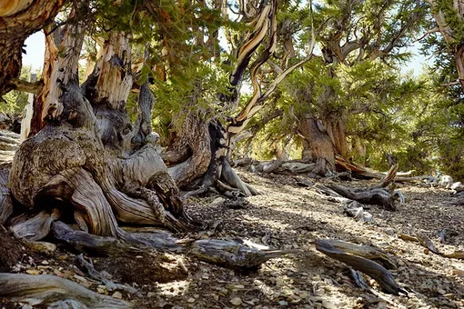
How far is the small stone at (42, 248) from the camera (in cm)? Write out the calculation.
Opposite edges: (28, 243), (55, 250)
Real span ≈ 18.8 cm
Apparent span = sqrt((55 - 28)^2 + (250 - 243)^2) = 28 px
Focal length ≈ 340 px
Depth = focal length * real span / apparent span = 340 * 18.8 / 28 = 228.3 cm
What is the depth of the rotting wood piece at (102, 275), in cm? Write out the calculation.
Opposite edges: (76, 256), (135, 293)
Real span ≈ 42.2 cm
Apparent span = sqrt((135 - 76)^2 + (293 - 256)^2) = 70 px
Depth = focal length * real span / apparent span = 340 * 42.2 / 70 = 205.0 cm
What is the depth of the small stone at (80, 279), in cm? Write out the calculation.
Opposite edges: (74, 275), (86, 282)
Real span ≈ 8.9 cm
Apparent span = sqrt((86 - 74)^2 + (282 - 275)^2) = 14 px
Depth = focal length * real span / apparent span = 340 * 8.9 / 14 = 216.1 cm
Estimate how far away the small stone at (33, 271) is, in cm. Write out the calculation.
Opposite edges: (25, 271), (40, 272)
Real span ≈ 8.2 cm
Apparent span = sqrt((40 - 25)^2 + (272 - 271)^2) = 15 px
Depth = focal length * real span / apparent span = 340 * 8.2 / 15 = 185.9 cm
